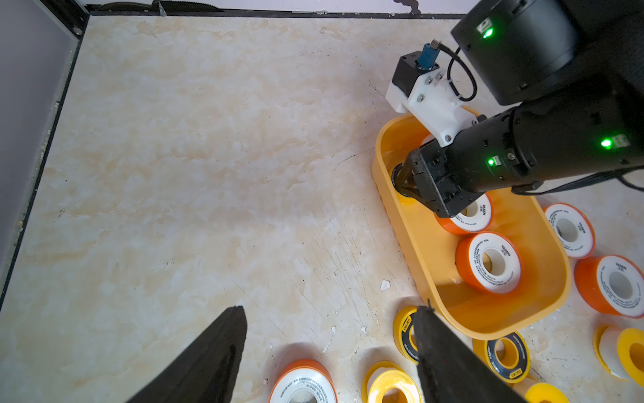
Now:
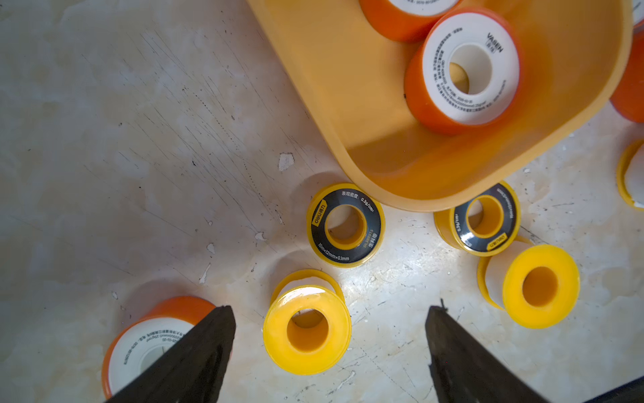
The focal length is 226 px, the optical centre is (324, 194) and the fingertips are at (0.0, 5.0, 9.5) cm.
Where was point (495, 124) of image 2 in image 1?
[509, 295]
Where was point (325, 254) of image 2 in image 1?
[407, 352]
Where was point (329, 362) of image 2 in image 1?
out of view
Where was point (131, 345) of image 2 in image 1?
[288, 384]
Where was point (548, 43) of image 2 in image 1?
[534, 260]
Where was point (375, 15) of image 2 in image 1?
[443, 223]
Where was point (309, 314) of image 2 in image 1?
[393, 394]
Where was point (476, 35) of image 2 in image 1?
[496, 245]
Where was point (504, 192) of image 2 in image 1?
[517, 339]
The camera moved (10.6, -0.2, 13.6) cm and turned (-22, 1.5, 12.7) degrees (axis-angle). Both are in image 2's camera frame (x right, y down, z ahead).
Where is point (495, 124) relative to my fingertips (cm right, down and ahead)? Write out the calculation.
Same point in image 1: (509, 295)
Lens distortion: small, but non-square pixels can throw off triangulation
Estimated depth ≈ 14.8 cm
Right of the camera ≈ 11.3 cm
Down from the camera ≈ -4.3 cm
Offset = (right, down, depth) − fingertips = (11.3, -4.3, 14.8) − (0.0, 5.0, 9.5) = (11.3, -9.3, 5.3) cm
Would the fingertips close on that exact spot? no
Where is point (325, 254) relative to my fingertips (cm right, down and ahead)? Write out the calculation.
Same point in image 1: (407, 352)
Lens distortion: small
Without the rotation = (407, 352) rotated by (22, -1.5, -12.7) degrees = (408, 229)
Shift in x = 408 − 325 = 83 px
Pixels from centre = 408 − 324 = 84 px
Depth = (focal length × move right − pixels from centre × move ahead) ÷ shift = (226 × 10.6 − 84 × 13.6) ÷ 83 = (2395.6 − 1142.4) ÷ 83 = 1253.2 ÷ 83 = 15.1 cm
Right of the camera ≈ 0.1 cm
Down from the camera ≈ 3.8 cm
Offset = (right, down, depth) − fingertips = (0.1, 3.8, 15.1) − (0.0, 5.0, 9.5) = (0.1, -1.2, 5.6) cm
Would the fingertips close on that exact spot? no
